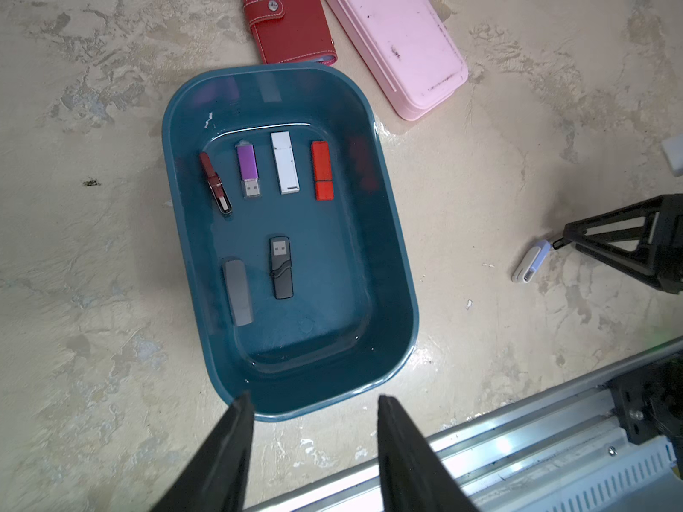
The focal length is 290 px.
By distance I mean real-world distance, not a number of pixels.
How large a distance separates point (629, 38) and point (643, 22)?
0.044m

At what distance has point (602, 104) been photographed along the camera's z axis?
1.359 feet

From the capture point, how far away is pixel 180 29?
0.855 feet

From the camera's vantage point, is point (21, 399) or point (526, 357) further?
point (526, 357)

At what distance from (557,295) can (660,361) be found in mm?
171

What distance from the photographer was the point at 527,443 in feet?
1.093

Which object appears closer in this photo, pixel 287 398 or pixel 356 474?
pixel 287 398

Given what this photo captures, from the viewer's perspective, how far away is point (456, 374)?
1.037ft

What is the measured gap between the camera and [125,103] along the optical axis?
24.2 cm

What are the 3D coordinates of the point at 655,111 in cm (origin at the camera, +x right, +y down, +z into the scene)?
(45.2, -19.7, 44.5)

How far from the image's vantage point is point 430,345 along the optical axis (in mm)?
310

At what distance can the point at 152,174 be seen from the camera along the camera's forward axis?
244 mm

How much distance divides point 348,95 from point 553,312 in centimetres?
33.1

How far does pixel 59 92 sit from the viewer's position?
22.8 centimetres

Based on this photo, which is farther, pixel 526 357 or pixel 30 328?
pixel 526 357

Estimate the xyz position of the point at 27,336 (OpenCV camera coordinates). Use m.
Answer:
(-0.249, 0.059, 0.210)

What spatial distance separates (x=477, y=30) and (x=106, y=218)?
45.5 centimetres
